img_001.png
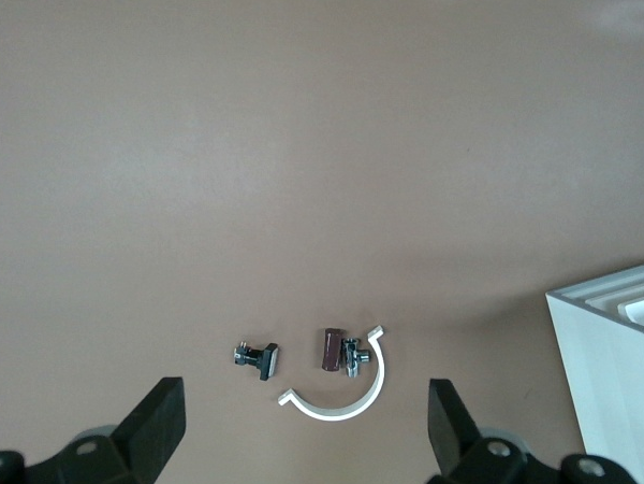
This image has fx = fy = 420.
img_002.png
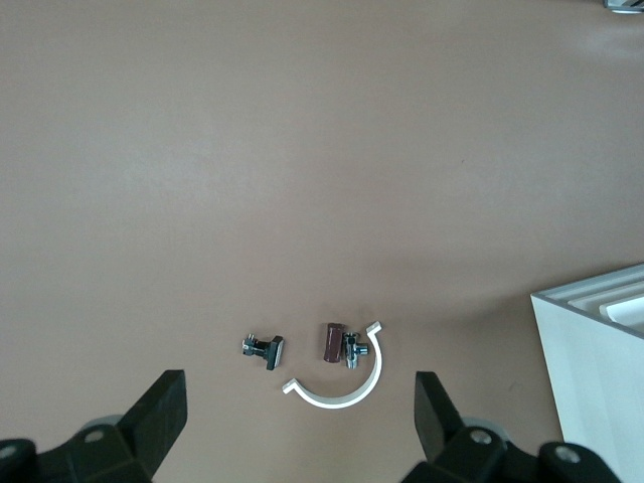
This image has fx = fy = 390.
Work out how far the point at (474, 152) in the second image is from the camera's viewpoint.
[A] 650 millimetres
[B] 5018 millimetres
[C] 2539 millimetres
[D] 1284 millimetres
[A]
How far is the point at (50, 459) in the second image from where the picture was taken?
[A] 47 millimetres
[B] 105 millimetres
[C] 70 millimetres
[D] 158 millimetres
[B]
